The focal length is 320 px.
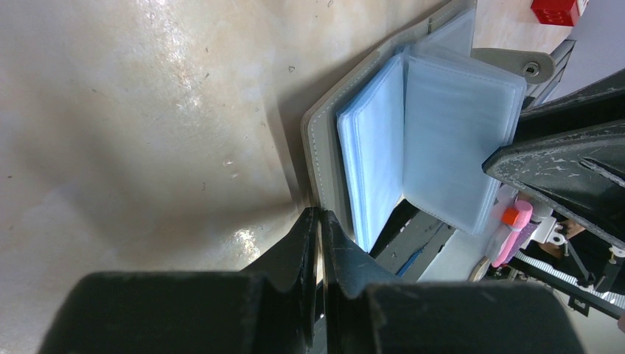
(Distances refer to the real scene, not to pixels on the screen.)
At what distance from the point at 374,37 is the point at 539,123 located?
3.45 inches

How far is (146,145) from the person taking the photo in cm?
8.9

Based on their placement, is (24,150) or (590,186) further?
(590,186)

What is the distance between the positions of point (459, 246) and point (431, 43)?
1.299 feet

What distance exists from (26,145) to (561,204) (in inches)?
7.43

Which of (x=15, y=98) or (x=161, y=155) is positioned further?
(x=161, y=155)

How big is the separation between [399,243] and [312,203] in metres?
0.15

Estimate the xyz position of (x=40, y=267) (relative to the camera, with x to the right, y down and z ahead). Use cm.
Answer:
(-7.1, 2.3, 8.1)

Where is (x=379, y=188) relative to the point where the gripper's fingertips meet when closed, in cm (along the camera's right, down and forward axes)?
(3.2, -1.4, 1.3)

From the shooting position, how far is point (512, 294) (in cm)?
3.2

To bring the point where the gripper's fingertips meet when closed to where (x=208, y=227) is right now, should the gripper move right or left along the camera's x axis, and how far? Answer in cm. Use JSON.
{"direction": "left", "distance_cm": 4.0}

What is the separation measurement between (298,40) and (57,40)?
0.07 metres

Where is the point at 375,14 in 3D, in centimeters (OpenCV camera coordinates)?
(2.5, -7.1, 13.8)

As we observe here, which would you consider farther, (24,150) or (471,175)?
(471,175)

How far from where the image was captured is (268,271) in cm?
7.9

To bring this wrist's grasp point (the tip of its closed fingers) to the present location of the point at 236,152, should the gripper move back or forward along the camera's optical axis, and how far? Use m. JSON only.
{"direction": "back", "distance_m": 0.036}

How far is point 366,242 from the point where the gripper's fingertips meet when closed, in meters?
0.04

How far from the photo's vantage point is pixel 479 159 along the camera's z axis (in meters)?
0.15

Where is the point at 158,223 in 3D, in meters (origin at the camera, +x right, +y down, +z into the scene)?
(-0.051, 0.015, 0.101)

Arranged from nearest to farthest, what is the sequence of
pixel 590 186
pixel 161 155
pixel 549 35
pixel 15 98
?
pixel 15 98 → pixel 161 155 → pixel 590 186 → pixel 549 35

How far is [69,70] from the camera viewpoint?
7.0 centimetres

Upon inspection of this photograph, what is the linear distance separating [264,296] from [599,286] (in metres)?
1.45

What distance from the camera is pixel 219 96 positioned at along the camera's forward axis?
9.9cm

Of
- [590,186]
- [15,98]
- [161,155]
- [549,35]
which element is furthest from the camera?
[549,35]

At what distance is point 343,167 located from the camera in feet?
0.48

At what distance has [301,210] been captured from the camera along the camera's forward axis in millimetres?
155

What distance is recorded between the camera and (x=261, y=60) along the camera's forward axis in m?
0.11
